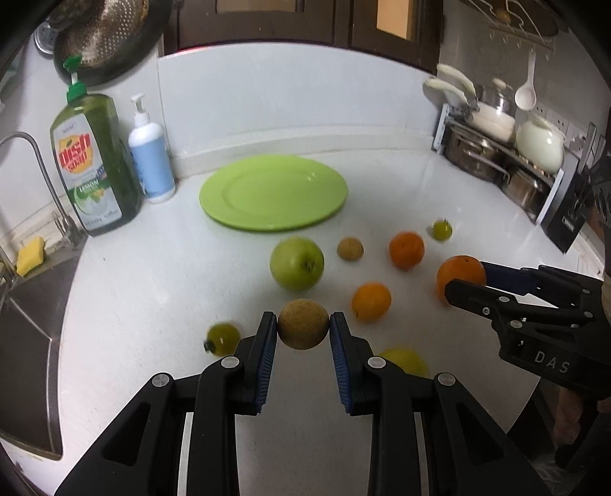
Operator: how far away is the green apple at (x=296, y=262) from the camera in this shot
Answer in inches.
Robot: 7.8 inches
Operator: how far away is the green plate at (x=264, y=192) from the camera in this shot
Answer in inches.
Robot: 13.7 inches
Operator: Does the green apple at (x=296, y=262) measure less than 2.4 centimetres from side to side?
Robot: no
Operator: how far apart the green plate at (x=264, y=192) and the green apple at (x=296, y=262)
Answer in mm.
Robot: 190 millimetres
